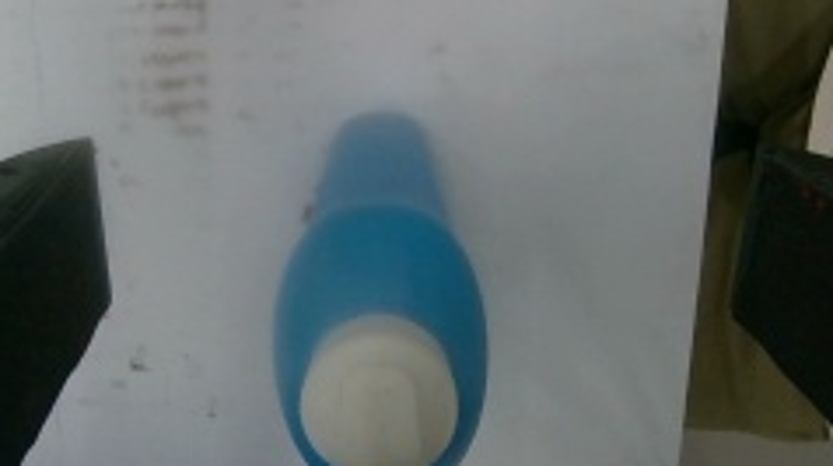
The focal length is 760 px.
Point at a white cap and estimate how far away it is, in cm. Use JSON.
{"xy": [383, 387], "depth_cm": 14.9}
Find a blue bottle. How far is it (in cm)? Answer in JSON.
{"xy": [383, 324], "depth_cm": 15.6}
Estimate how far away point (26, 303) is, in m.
0.079
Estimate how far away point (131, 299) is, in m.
0.347
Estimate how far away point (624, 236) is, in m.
0.335
